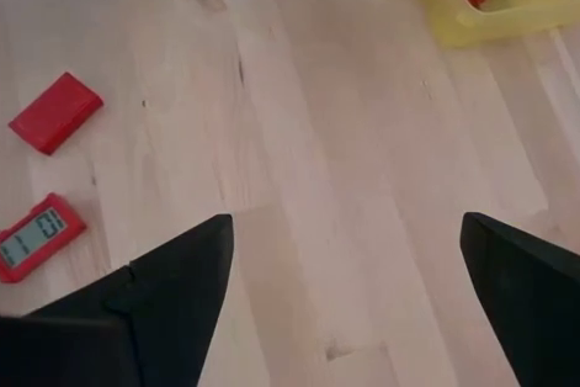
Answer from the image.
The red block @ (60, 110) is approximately 3.8 centimeters in width.
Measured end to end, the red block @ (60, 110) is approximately 6.0 centimeters.
